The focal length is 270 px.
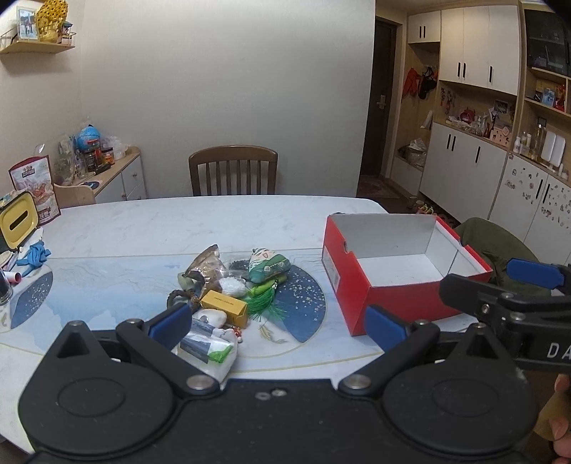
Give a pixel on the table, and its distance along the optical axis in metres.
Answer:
(142,228), 0.637 metres

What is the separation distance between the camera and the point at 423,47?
207.5cm

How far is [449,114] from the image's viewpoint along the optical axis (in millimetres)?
2104

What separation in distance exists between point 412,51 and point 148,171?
3066mm

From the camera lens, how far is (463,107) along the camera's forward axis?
6.517 ft

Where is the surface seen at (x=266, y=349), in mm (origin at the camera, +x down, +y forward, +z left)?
(156, 371, 20)

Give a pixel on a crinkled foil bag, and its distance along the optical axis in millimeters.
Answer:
[206,262], 461 millimeters

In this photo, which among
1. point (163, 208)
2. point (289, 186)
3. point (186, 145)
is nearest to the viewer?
point (163, 208)

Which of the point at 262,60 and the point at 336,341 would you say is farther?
the point at 262,60

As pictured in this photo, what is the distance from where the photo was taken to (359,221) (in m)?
0.52

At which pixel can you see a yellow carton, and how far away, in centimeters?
(225, 306), 39.6 centimeters

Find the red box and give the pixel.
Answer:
(385,299)

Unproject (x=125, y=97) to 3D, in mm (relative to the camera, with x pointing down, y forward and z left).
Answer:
(-765, 1066, 813)

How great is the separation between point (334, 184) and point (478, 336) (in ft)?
5.14

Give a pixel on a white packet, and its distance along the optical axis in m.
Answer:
(210, 351), 0.303 m

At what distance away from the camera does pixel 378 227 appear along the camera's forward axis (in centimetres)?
53.4

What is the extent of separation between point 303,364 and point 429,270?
14.90 inches

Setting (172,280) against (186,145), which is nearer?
(172,280)

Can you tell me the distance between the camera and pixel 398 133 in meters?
2.79

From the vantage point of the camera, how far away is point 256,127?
4.300 ft

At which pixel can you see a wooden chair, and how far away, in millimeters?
(233, 171), 1348 millimeters

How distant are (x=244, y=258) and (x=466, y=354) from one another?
512 mm

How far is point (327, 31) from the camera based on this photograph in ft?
3.46
